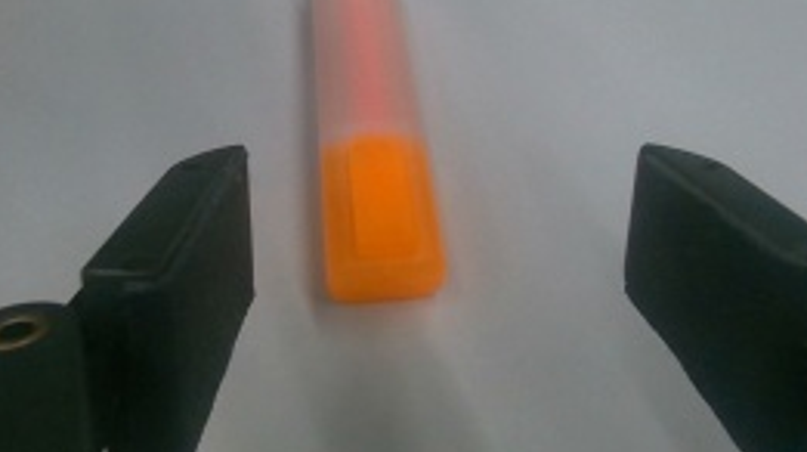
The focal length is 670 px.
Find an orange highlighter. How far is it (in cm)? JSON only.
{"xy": [378, 190], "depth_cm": 15.3}
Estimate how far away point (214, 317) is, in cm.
7.9
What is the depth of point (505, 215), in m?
0.169
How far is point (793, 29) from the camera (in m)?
0.218
